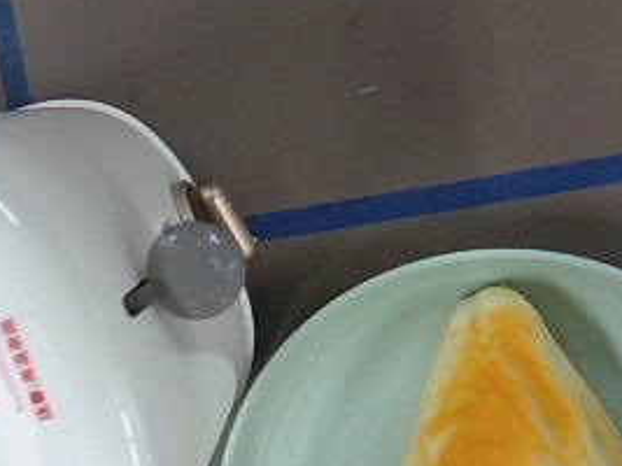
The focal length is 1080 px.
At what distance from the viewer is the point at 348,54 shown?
387 millimetres

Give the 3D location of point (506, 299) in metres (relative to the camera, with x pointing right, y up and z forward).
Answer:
(0.065, -0.023, 0.373)

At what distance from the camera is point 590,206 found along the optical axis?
391 millimetres

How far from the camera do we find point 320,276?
399 mm

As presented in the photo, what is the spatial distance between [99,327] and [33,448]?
1.26 inches

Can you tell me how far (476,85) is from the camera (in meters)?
0.39

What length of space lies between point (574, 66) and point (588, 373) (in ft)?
0.35

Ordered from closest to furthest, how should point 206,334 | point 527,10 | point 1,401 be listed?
1. point 1,401
2. point 206,334
3. point 527,10

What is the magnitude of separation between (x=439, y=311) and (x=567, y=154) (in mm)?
70

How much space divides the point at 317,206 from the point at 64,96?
101mm

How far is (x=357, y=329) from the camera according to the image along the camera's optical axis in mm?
388

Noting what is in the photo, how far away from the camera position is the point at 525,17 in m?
0.38

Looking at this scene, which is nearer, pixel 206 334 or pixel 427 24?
pixel 206 334

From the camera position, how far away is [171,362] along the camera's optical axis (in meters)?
0.27

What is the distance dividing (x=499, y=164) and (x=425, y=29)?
0.05m

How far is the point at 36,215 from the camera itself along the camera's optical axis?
241 mm

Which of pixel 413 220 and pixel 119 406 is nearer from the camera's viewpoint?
pixel 119 406

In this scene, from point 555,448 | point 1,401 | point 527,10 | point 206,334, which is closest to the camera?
point 1,401

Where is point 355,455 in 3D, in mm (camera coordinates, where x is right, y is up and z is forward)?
(16, -83, 405)

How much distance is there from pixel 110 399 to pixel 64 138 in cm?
8.1

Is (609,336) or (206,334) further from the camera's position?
(609,336)

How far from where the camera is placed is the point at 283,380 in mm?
385

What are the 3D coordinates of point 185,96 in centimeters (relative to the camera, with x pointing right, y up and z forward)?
(-4.6, 4.9, 39.2)
